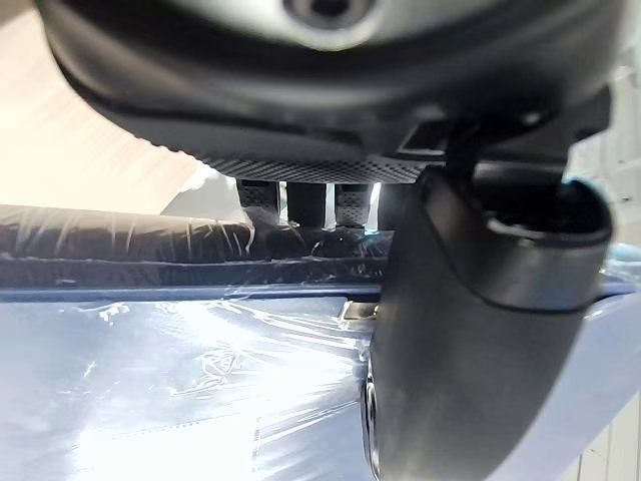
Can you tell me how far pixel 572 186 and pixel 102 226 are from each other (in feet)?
0.34

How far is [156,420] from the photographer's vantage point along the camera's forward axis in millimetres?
87

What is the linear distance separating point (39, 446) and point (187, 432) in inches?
1.59

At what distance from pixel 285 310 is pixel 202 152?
1.68 inches

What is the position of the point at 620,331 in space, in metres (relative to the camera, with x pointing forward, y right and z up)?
(0.102, 0.100, -0.026)

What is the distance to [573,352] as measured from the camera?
10.0 cm

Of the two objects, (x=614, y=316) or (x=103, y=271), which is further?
(x=614, y=316)

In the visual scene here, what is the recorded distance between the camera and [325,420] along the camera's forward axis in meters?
0.10

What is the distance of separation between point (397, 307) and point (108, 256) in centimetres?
6.8

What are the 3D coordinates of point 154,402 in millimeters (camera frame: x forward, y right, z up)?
(83, -50, -41)

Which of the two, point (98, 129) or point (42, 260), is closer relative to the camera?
point (42, 260)

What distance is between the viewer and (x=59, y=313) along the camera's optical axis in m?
0.07

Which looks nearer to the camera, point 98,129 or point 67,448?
point 67,448

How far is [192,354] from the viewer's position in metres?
0.08

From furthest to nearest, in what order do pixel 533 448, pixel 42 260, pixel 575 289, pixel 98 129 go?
1. pixel 98 129
2. pixel 533 448
3. pixel 42 260
4. pixel 575 289

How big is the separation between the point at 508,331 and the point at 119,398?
0.312 ft

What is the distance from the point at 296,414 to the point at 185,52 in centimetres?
10.1

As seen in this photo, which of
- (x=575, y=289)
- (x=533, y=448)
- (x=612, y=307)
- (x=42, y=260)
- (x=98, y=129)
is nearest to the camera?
(x=575, y=289)

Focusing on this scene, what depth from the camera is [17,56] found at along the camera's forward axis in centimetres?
13.3

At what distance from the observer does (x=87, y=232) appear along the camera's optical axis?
0.237 feet

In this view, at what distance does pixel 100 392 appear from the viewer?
78 mm

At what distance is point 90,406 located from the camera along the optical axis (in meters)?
0.08

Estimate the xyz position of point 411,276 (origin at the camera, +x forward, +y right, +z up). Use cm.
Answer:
(5.8, 1.5, -0.4)
